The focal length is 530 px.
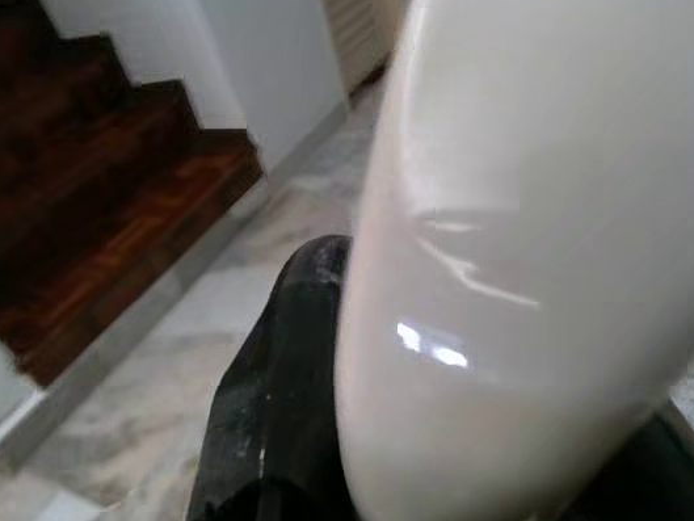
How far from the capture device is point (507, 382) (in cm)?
7.0

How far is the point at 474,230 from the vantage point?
0.068 meters

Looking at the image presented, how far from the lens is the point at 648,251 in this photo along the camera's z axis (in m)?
0.063

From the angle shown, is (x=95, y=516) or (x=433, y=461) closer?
(x=433, y=461)

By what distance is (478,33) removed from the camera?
66mm

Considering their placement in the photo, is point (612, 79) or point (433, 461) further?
point (433, 461)

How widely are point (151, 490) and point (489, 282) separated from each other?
105.0 cm

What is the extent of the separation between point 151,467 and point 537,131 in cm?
108.8

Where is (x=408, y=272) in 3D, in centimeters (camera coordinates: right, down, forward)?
(0.9, 0.2, 7.5)

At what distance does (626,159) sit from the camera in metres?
0.061

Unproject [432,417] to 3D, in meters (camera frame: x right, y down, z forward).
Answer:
(0.013, 0.023, 0.077)

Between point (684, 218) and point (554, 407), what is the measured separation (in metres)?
0.028

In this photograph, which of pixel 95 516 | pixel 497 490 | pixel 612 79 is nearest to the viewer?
pixel 612 79

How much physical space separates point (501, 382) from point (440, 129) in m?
0.034

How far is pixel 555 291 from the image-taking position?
6.5 centimetres

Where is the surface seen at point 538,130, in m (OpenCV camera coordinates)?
(0.023, -0.015, 0.064)

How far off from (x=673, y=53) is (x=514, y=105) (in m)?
0.017

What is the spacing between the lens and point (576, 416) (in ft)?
0.232

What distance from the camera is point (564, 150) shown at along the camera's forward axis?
6.3 cm

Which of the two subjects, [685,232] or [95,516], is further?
[95,516]

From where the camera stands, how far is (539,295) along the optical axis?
2.60 inches

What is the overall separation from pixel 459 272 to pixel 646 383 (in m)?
0.029

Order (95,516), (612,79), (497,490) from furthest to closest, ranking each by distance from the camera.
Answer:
(95,516), (497,490), (612,79)
